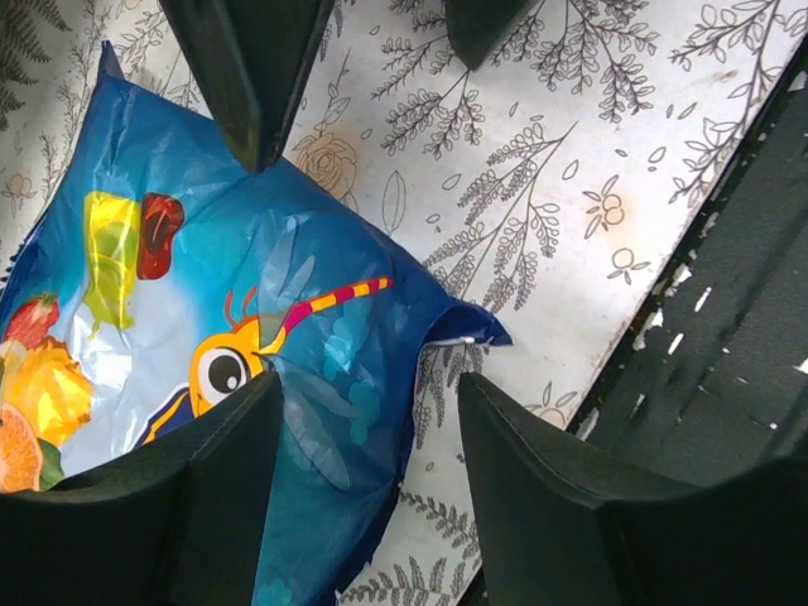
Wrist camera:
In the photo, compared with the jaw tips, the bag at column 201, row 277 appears higher.
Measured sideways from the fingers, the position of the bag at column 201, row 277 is 2.1 inches to the left.
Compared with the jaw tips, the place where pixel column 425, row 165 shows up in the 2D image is higher.
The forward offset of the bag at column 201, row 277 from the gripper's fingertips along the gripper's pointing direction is 1.2 inches.
